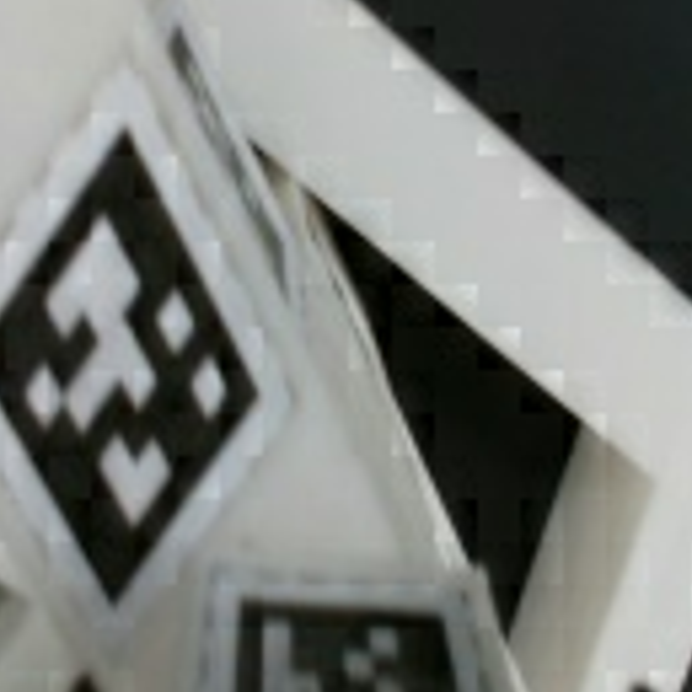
the surface at <174, 410> z-depth	3 inches
deeper of the surface at <539, 206> and the surface at <260, 624>	the surface at <539, 206>
the surface at <152, 415> camera depth	3 inches
the surface at <474, 254>-the surface at <34, 227> closer to camera	the surface at <34, 227>
depth of the surface at <163, 480>	3 inches
distance between the surface at <474, 254> and the surface at <260, 624>	4 inches
spatial distance the surface at <174, 410> to the surface at <539, 206>	4 inches
